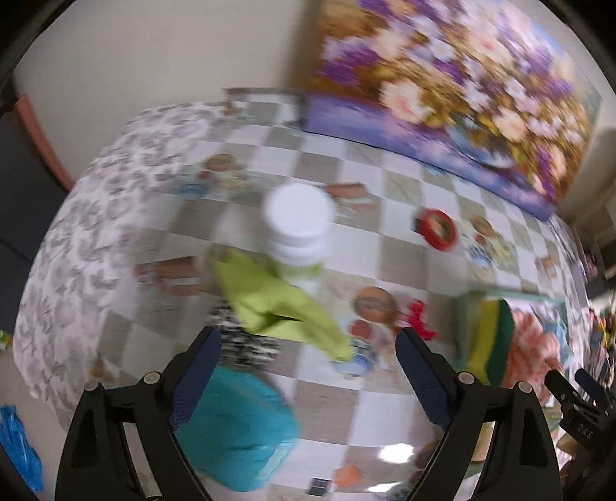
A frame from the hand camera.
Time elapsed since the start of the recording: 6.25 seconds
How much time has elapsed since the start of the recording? The elapsed time is 6.25 seconds.
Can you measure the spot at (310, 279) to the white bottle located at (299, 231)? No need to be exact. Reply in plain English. The estimated distance from the white bottle located at (299, 231) to the spot at (310, 279) is 82 millimetres.
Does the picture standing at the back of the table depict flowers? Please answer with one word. Yes
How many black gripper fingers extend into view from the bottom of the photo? Two black gripper fingers extend into view.
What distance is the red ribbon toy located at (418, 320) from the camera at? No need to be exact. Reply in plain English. The red ribbon toy located at (418, 320) is at a depth of 220 millimetres.
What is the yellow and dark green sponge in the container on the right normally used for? It is normally used for scrubbing and cleaning dishes or surfaces.
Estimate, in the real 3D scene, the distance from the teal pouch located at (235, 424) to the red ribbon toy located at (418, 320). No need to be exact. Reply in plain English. The segment joining the teal pouch located at (235, 424) and the red ribbon toy located at (418, 320) has a length of 194 millimetres.
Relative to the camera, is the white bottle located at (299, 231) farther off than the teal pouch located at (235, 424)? yes
